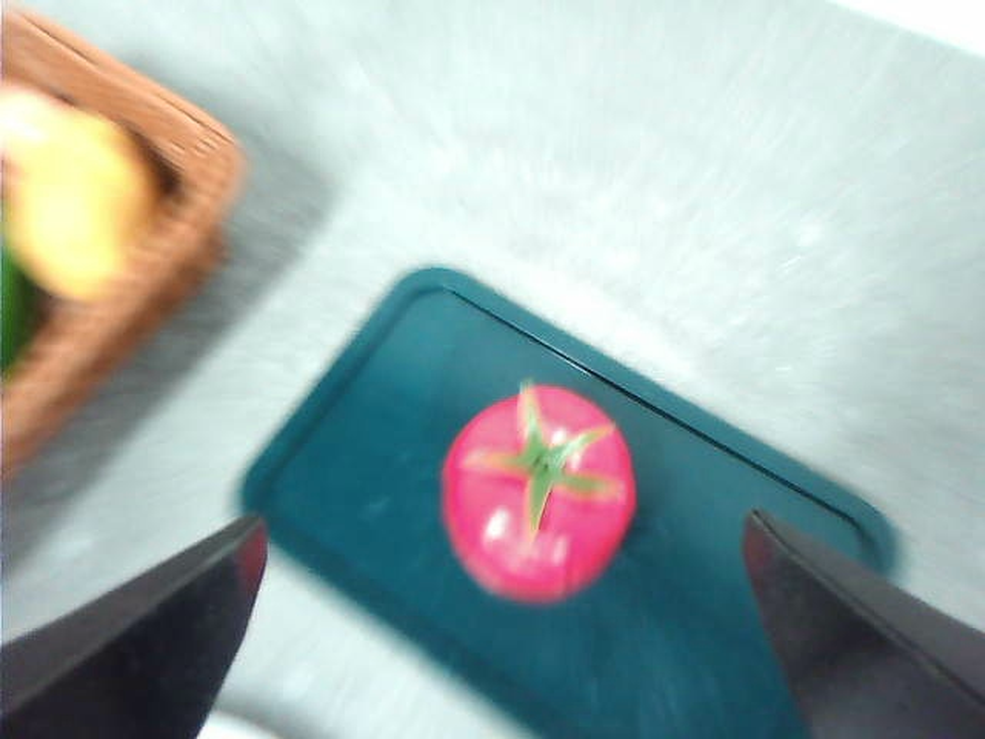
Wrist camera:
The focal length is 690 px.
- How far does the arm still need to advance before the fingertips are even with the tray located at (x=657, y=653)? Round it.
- About 12 centimeters along the axis.
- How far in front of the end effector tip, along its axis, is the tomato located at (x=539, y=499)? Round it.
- That'd be 11 centimeters.
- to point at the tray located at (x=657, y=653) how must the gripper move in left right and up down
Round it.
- That's 6 centimeters right and 14 centimeters down.
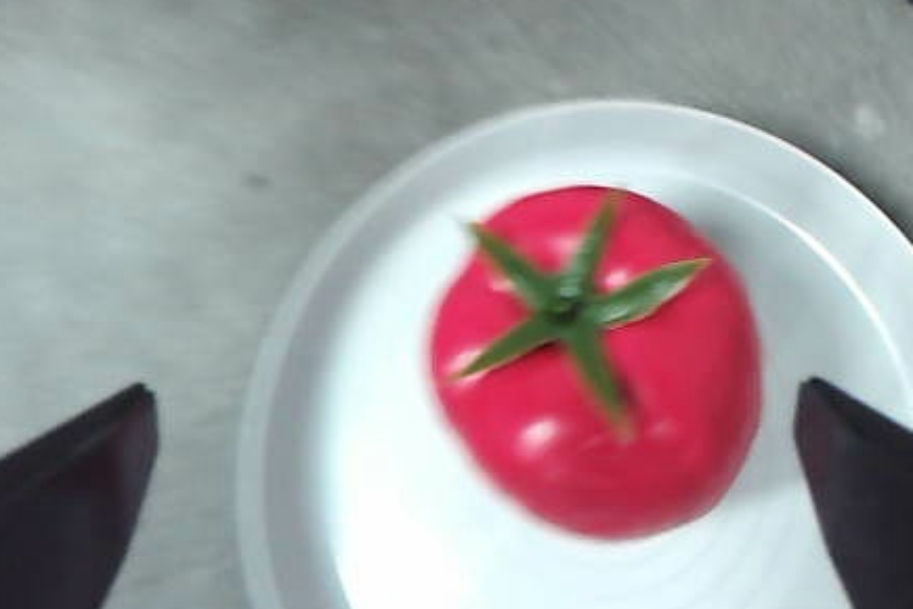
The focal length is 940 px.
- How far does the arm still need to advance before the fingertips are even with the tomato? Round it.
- About 6 centimeters along the axis.
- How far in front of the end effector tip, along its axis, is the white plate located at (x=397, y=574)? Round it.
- That'd be 9 centimeters.
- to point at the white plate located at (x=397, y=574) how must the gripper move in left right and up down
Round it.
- That's 2 centimeters left and 12 centimeters down.
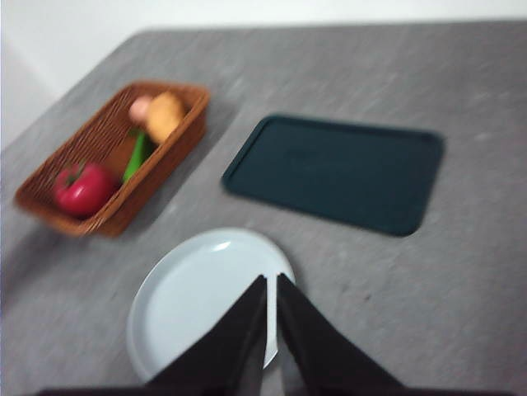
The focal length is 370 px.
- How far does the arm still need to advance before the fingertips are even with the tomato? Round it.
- About 36 centimeters along the axis.
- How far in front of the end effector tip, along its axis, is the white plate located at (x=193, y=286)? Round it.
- That'd be 26 centimeters.
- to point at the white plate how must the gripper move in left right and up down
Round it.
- That's 9 centimeters left and 18 centimeters down.
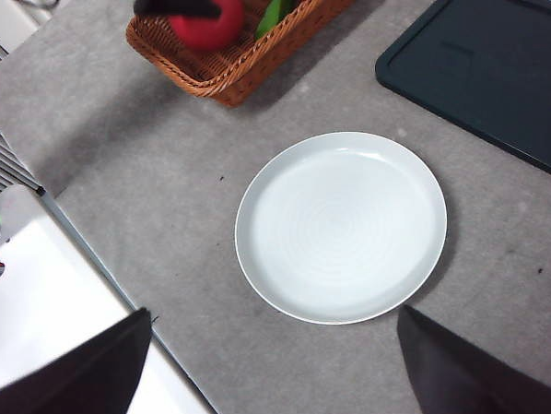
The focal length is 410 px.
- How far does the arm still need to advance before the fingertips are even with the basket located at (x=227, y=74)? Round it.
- About 34 centimeters along the axis.
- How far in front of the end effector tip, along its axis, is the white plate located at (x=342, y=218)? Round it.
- That'd be 25 centimeters.
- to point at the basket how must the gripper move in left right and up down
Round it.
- That's 5 centimeters left and 6 centimeters up.
